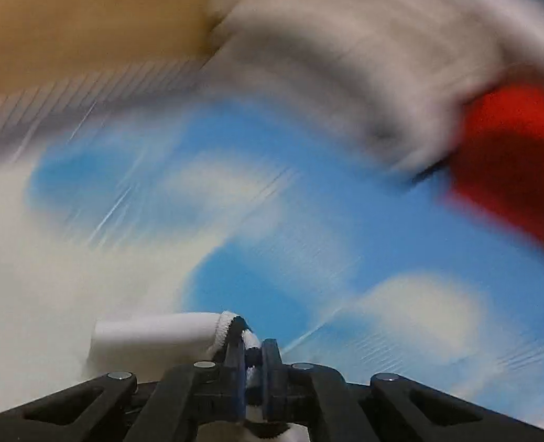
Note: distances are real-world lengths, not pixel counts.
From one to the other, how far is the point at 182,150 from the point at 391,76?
390 mm

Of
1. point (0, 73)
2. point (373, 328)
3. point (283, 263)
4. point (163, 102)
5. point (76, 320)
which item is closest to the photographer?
point (76, 320)

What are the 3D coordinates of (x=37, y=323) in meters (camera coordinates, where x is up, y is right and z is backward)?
(-0.085, -0.198, -0.280)

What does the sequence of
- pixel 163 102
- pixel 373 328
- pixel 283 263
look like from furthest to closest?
pixel 163 102, pixel 283 263, pixel 373 328

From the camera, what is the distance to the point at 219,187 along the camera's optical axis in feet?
1.73

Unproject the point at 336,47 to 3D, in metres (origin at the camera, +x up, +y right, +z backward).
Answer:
(0.324, 0.122, -0.673)

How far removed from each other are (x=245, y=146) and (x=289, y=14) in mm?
312

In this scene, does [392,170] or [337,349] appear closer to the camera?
[337,349]

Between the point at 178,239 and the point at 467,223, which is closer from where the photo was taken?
the point at 178,239

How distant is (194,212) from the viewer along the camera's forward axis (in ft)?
1.53

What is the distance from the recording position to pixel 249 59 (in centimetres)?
80.9

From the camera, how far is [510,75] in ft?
2.06

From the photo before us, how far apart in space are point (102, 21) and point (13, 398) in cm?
72.0

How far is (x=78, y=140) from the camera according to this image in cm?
57.4

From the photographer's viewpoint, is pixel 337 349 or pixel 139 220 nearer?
pixel 337 349

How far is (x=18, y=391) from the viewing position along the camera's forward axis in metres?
0.22

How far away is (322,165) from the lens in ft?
2.21

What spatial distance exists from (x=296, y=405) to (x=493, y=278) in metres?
0.52

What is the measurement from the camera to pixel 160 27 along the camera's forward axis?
2.546 feet

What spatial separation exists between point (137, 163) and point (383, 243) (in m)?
0.36

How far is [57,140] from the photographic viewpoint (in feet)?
1.84

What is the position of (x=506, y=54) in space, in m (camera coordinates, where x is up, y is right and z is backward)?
(0.331, 0.457, -0.611)

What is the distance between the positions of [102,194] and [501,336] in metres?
0.52
